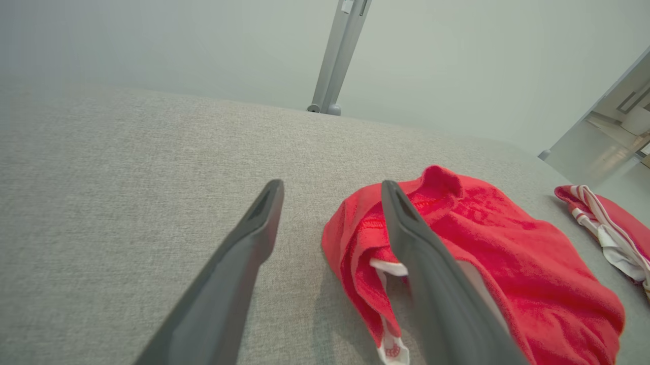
Question: quick q: the point at x=321, y=327 under 7 inches from the cam? Yes or no?
Answer: Yes.

Question: Does the point at x=453, y=152 or the point at x=215, y=138 sit farther from the camera?
Answer: The point at x=453, y=152.

Question: Depth of the point at x=306, y=307 from the viewer? No need to be exact.
Answer: Approx. 6 inches.

Question: need distance the point at x=215, y=138 to the point at x=453, y=152
No need to be exact.
Answer: Approx. 13 inches.

